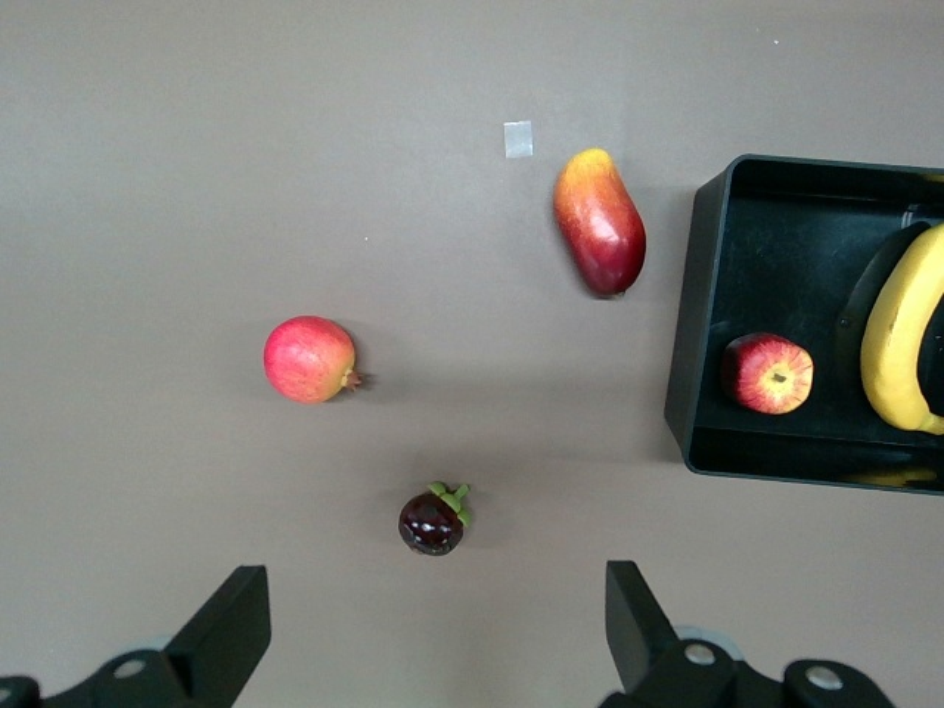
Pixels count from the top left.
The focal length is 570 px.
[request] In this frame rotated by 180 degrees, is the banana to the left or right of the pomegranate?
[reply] left
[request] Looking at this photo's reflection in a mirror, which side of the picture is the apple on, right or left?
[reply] left
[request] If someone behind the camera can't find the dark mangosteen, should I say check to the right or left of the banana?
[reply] left
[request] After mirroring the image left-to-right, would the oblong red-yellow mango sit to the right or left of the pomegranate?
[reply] left
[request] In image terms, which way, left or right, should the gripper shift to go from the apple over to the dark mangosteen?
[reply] left
